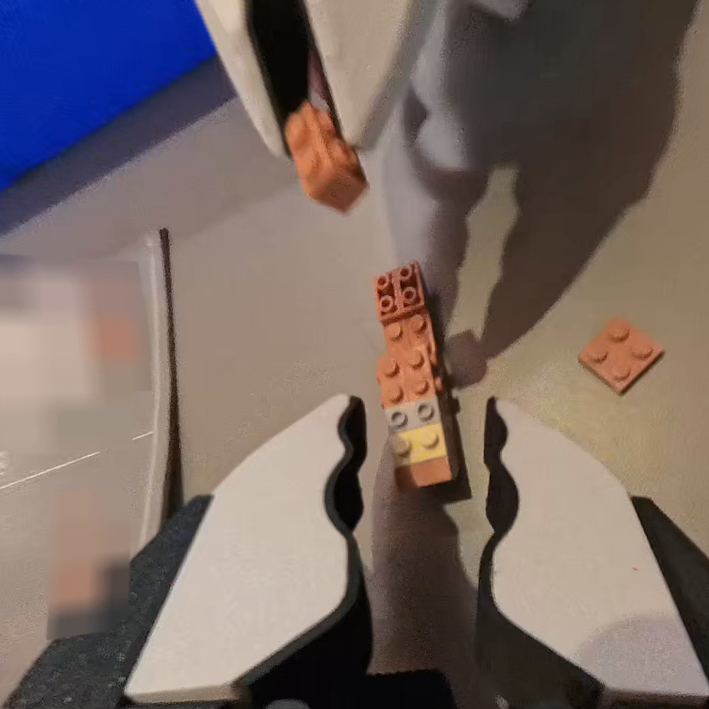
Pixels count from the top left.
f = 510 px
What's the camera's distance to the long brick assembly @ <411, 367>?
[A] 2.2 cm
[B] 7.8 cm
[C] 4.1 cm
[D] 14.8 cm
[D] 14.8 cm
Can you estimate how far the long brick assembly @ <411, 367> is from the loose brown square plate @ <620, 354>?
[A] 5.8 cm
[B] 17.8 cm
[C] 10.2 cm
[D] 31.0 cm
[A] 5.8 cm
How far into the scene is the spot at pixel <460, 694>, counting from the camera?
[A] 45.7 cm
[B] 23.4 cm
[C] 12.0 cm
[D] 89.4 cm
[C] 12.0 cm
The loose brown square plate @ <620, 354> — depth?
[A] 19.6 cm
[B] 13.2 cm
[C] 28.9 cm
[B] 13.2 cm
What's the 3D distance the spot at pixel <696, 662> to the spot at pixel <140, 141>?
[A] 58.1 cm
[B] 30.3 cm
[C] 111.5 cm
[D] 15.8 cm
[B] 30.3 cm
